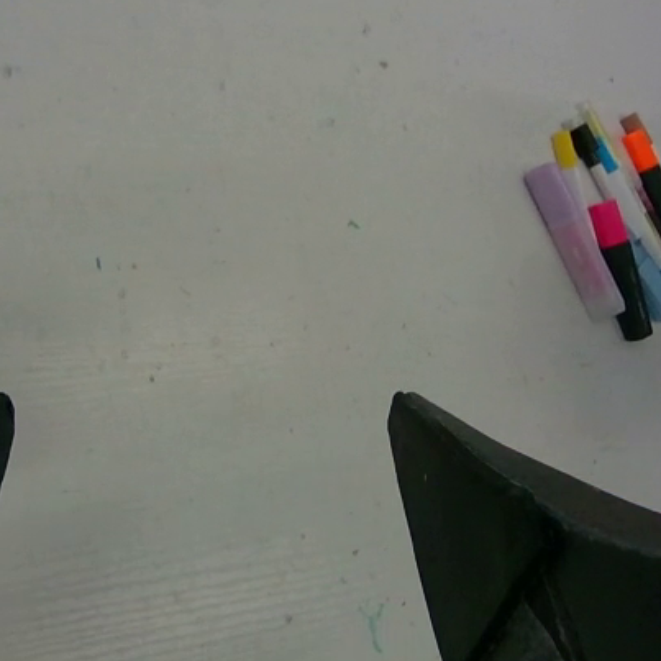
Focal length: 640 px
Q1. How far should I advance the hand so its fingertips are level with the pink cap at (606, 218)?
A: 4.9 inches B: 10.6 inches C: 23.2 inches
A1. B

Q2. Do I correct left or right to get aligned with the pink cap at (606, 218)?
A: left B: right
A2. B

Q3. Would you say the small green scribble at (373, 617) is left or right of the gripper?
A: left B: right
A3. B

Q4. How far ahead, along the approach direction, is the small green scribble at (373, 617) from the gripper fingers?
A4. 0.6 inches

